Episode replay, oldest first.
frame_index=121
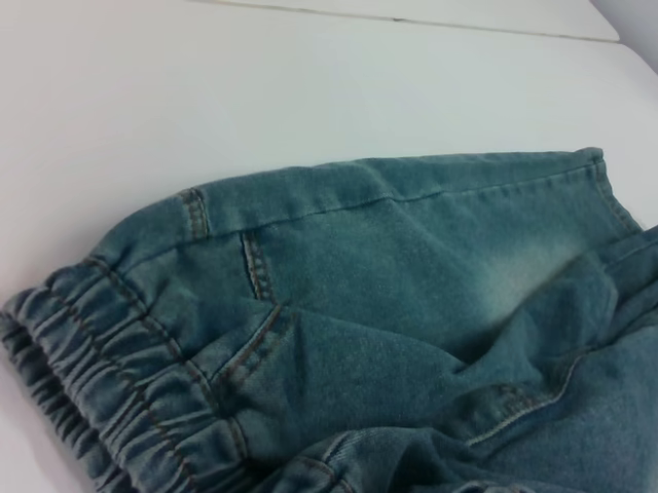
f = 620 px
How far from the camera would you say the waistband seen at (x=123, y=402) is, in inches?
9 inches

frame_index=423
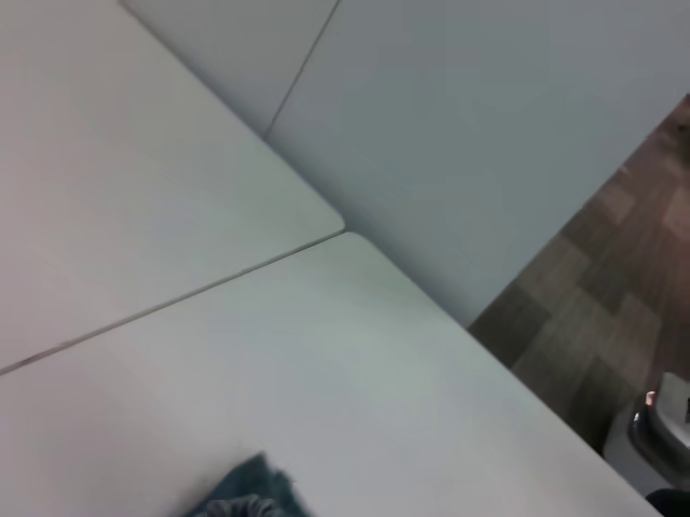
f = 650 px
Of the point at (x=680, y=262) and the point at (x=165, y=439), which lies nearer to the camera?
the point at (x=165, y=439)

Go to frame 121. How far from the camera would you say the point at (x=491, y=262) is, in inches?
16 inches

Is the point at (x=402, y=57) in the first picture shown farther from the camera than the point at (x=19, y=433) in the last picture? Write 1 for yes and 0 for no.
1

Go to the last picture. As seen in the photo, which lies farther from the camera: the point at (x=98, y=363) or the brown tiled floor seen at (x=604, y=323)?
the brown tiled floor seen at (x=604, y=323)

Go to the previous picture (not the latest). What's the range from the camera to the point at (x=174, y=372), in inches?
9 inches

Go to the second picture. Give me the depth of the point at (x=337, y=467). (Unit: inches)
21 inches

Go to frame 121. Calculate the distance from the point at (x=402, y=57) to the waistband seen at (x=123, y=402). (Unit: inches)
15 inches

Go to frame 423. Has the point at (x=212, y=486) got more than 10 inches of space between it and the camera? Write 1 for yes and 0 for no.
1

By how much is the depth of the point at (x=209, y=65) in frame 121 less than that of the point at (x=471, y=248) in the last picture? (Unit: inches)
16 inches

